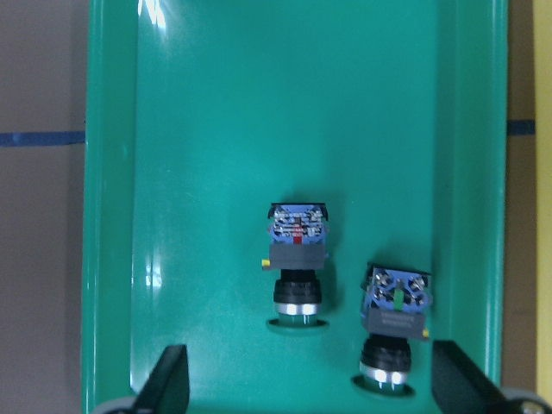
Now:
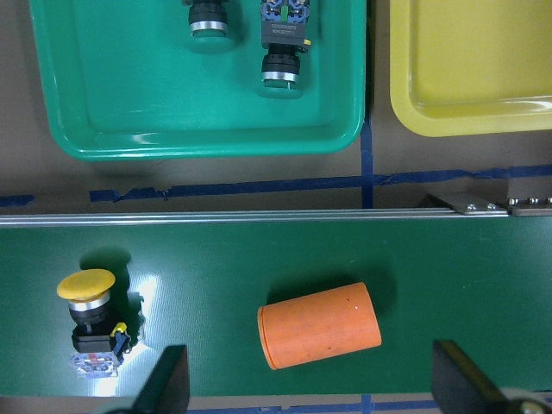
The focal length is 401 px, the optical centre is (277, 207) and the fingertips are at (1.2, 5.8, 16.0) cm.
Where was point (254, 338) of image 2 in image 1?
out of view
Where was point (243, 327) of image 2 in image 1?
out of view
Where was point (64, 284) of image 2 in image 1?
out of view
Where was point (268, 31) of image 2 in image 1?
[377, 321]
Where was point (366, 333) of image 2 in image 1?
out of view
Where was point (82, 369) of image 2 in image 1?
out of view
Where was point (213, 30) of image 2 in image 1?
[303, 316]
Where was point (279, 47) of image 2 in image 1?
[389, 339]
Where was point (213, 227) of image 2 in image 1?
out of view
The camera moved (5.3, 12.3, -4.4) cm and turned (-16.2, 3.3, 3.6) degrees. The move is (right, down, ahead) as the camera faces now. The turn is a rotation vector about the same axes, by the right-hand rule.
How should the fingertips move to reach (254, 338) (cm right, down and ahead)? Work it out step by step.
Match in image 1: out of view, so can't triangulate
Estimated depth ≈ 31.9 cm
Right of the camera = (x − centre x) × depth ÷ focal length = (254 − 277) × 31.9 ÷ 401 = -1.8 cm
Down from the camera = (y − centre y) × depth ÷ focal length = (338 − 207) × 31.9 ÷ 401 = 10.4 cm
Offset = (right, down, depth) − fingertips = (-1.8, 10.4, 31.9) − (1.2, 5.8, 16.0) = (-3.0, 4.6, 15.9) cm
Would the fingertips close on that exact spot? no
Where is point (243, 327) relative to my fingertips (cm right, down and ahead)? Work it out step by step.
Match in image 1: out of view, so can't triangulate
Estimated depth ≈ 31.7 cm
Right of the camera = (x − centre x) × depth ÷ focal length = (243 − 277) × 31.7 ÷ 401 = -2.7 cm
Down from the camera = (y − centre y) × depth ÷ focal length = (327 − 207) × 31.7 ÷ 401 = 9.5 cm
Offset = (right, down, depth) − fingertips = (-2.7, 9.5, 31.7) − (1.2, 5.8, 16.0) = (-3.9, 3.7, 15.7) cm
Would the fingertips close on that exact spot? no
